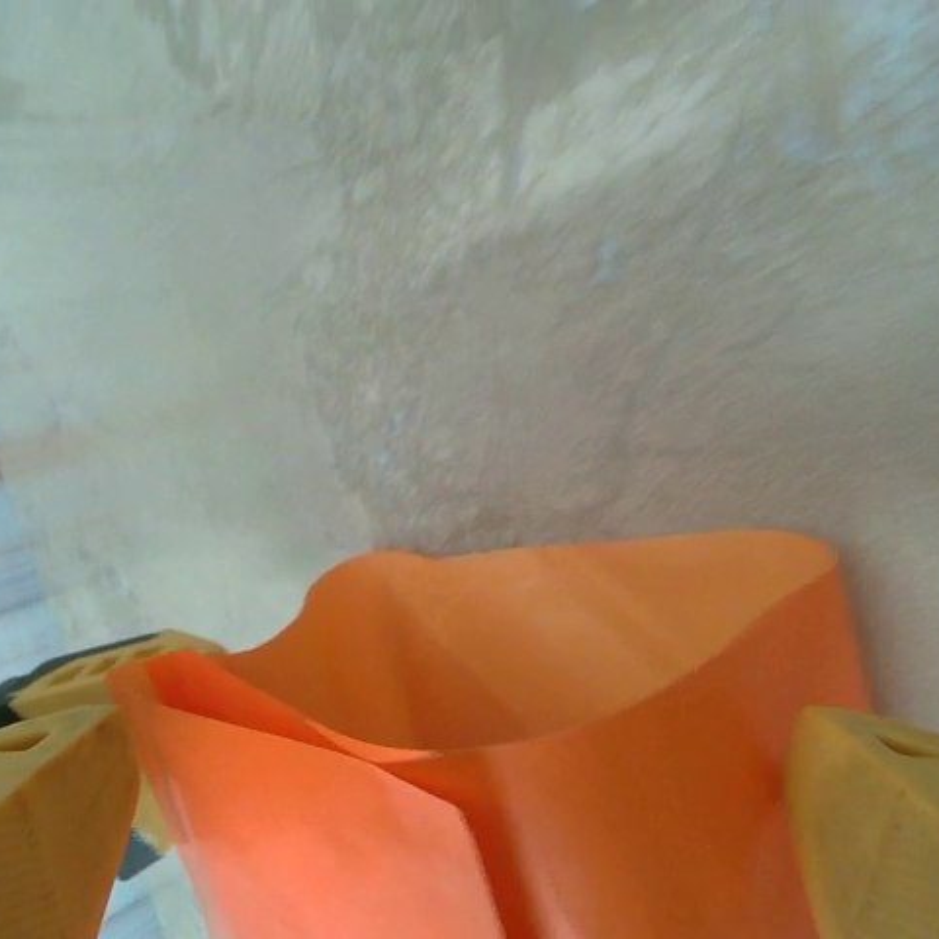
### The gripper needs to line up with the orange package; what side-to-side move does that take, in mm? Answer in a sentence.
The lateral shift required before the jaws line up with the orange package is 7 millimeters to the right.

